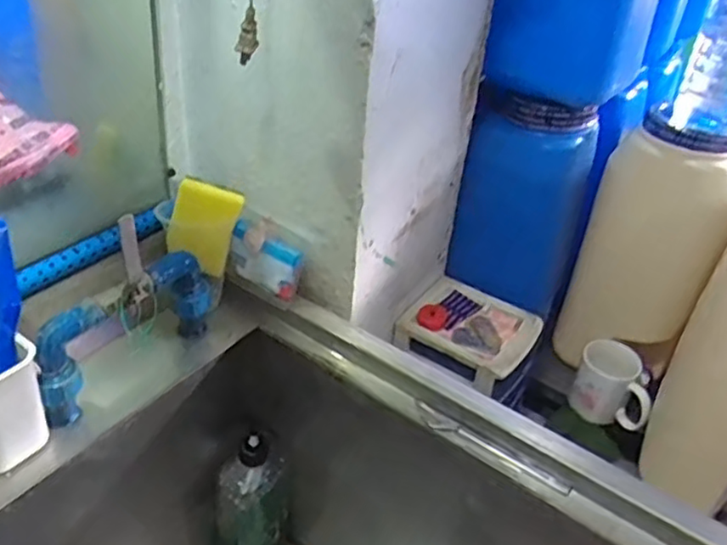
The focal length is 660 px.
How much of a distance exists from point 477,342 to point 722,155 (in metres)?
0.407

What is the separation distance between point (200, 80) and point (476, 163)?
1.351 feet

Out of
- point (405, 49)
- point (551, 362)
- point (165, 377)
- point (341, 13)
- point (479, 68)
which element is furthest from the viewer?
point (551, 362)

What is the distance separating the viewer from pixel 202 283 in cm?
72.8

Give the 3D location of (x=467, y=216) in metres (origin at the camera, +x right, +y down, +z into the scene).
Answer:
(0.158, -0.086, 1.001)

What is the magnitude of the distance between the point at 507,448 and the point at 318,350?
0.231 metres

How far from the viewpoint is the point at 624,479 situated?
23.64 inches

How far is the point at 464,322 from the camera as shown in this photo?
93.9cm

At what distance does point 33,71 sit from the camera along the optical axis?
1.460 meters

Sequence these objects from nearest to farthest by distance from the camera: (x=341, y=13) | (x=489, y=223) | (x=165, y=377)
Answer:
(x=341, y=13) → (x=165, y=377) → (x=489, y=223)

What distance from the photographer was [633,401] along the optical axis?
1001 mm

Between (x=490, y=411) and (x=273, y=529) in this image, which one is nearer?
(x=490, y=411)

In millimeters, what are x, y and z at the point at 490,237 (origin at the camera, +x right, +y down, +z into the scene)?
(197, -55, 1027)

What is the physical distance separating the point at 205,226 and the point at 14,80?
3.539ft

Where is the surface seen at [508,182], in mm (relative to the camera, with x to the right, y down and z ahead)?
(213, -132, 968)

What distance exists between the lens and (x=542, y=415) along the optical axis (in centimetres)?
104.6

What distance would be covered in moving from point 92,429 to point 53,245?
0.199 m

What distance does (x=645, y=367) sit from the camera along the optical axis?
3.332 ft

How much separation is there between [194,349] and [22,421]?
8.31 inches

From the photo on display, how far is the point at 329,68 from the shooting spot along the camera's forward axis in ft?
2.067

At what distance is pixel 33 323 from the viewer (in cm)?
68.6

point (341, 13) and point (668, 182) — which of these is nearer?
point (341, 13)

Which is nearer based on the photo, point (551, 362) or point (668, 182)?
point (668, 182)
